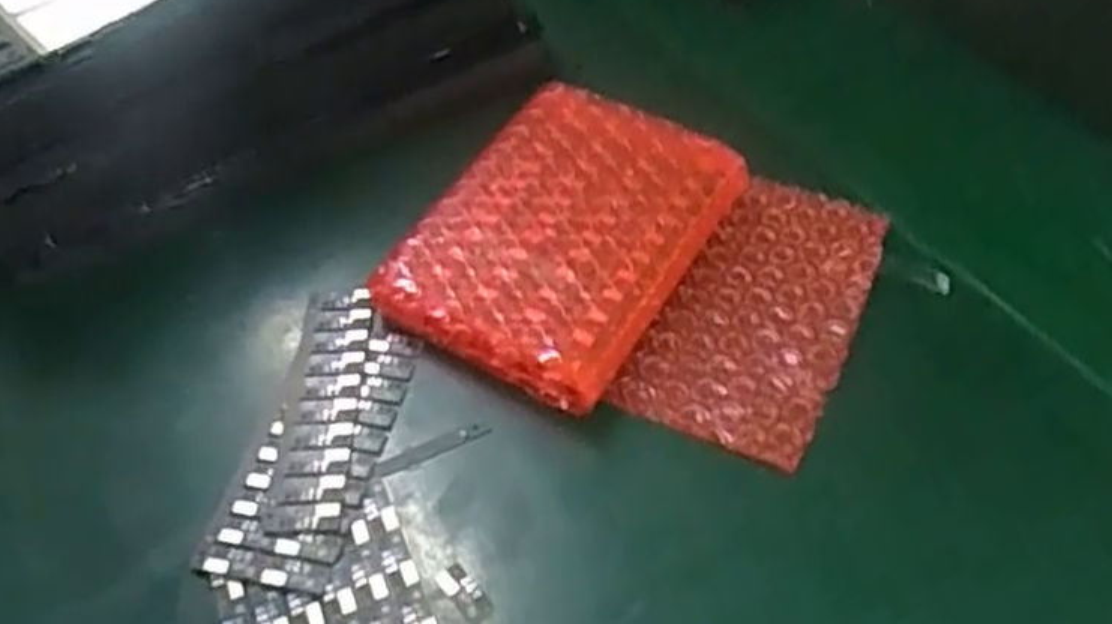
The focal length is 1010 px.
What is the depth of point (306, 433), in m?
0.336
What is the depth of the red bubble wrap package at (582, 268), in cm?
37.4
